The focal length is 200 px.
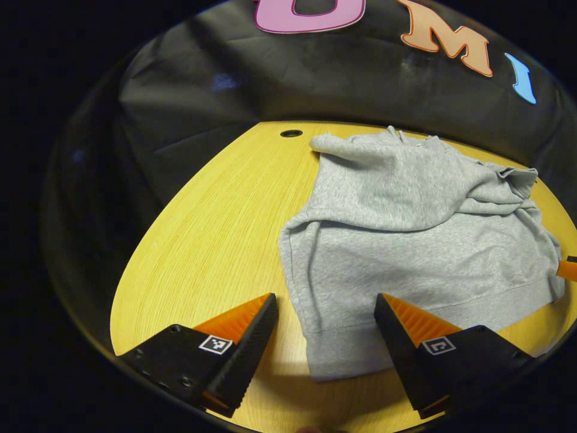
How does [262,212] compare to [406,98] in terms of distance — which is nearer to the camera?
[262,212]

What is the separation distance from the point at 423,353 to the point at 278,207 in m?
0.217

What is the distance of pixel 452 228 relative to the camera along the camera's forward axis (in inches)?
6.18

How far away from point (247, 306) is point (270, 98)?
527mm

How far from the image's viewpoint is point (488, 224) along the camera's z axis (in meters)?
0.148

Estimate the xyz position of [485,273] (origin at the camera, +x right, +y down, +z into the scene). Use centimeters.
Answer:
(18.9, 6.5, 10.5)

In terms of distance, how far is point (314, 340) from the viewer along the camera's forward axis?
112 millimetres

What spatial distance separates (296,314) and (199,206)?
21.0 centimetres

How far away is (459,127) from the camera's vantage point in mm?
333

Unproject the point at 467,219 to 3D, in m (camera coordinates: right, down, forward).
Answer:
(0.221, 0.003, 0.162)

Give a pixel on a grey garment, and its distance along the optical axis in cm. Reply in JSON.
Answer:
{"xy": [416, 240], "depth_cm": 16.0}

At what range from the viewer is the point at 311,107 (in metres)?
0.435

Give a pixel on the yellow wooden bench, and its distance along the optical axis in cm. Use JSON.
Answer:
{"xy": [211, 240], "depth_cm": 21.2}

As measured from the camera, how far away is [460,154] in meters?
0.270

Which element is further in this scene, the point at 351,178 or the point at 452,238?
the point at 351,178

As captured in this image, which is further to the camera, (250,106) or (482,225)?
(250,106)

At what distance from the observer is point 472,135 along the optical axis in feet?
1.087

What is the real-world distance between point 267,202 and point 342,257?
128 millimetres

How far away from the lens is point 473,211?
0.163 meters
